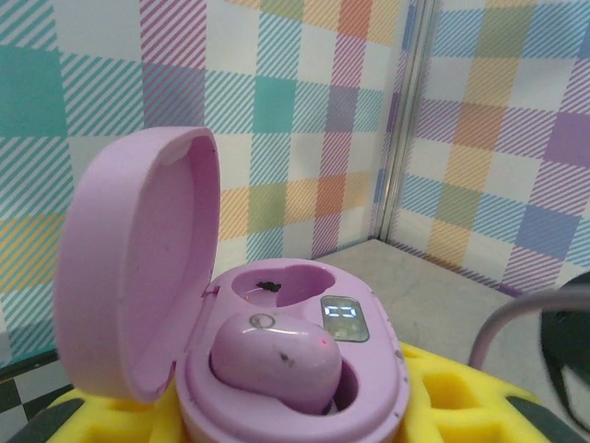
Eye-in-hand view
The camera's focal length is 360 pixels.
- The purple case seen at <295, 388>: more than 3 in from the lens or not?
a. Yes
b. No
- b
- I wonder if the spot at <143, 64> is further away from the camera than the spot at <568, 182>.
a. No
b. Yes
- a
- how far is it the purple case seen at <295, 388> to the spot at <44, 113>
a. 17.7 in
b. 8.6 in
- a
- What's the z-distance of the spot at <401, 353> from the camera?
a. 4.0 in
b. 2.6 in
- b
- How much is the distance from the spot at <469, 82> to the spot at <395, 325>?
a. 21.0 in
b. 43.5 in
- a
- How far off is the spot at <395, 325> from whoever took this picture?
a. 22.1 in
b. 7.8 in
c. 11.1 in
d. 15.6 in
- a
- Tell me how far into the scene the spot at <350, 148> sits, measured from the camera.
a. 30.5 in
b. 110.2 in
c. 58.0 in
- a
